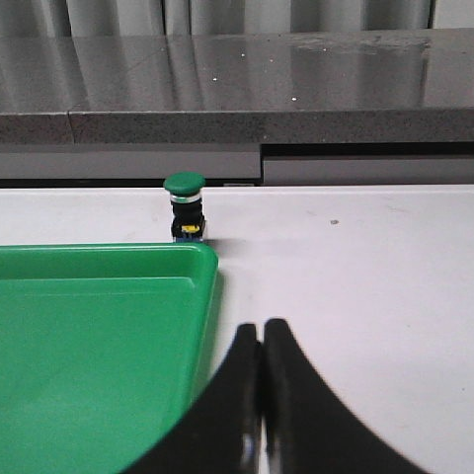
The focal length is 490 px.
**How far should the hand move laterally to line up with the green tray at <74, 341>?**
0.145 m to the left.

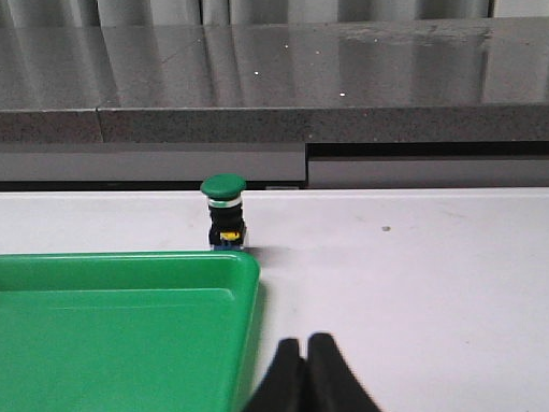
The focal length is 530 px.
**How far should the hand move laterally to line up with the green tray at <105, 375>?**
0.136 m to the left.

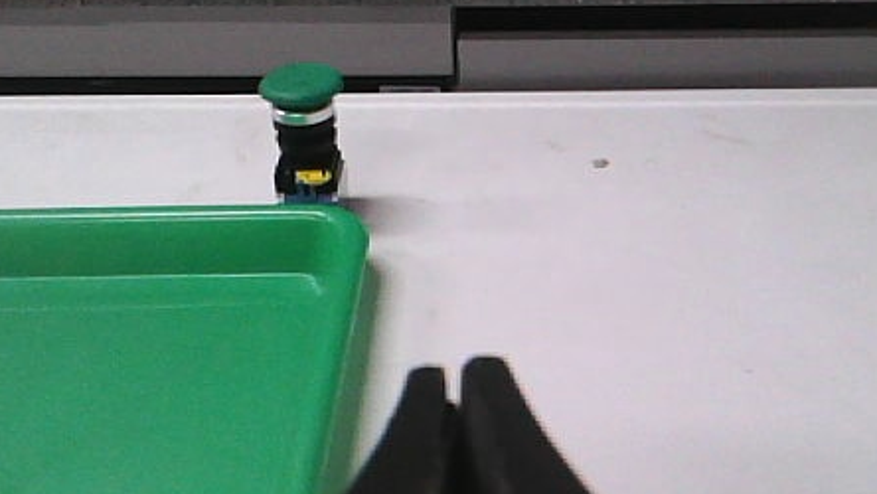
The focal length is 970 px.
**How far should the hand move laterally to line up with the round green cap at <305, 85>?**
0.071 m to the left.

